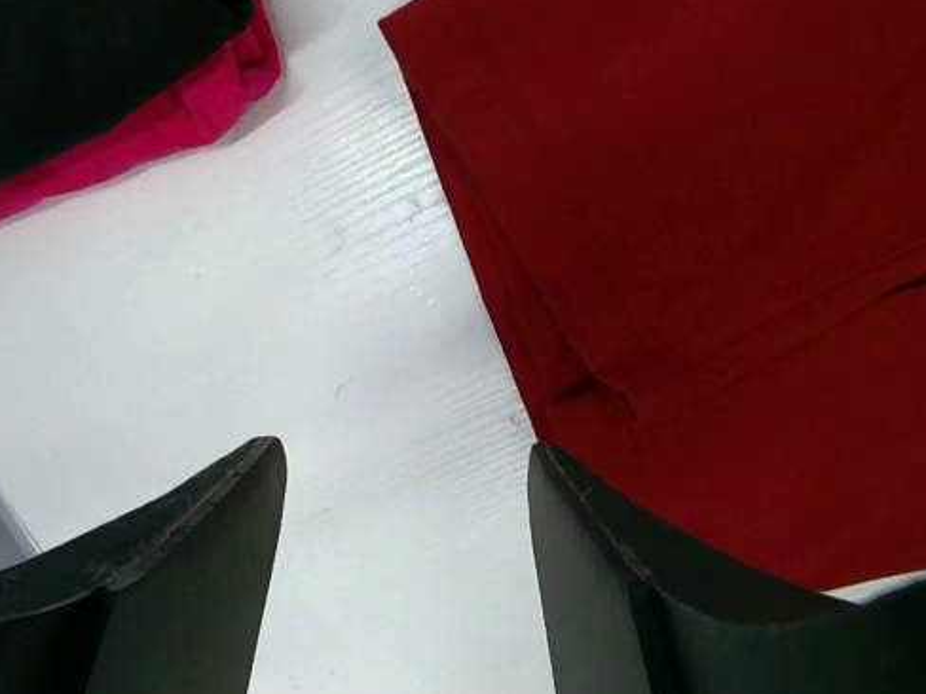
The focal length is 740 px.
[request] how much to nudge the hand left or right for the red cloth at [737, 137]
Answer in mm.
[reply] right by 95 mm
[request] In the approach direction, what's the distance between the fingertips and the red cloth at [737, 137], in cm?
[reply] 11.1 cm
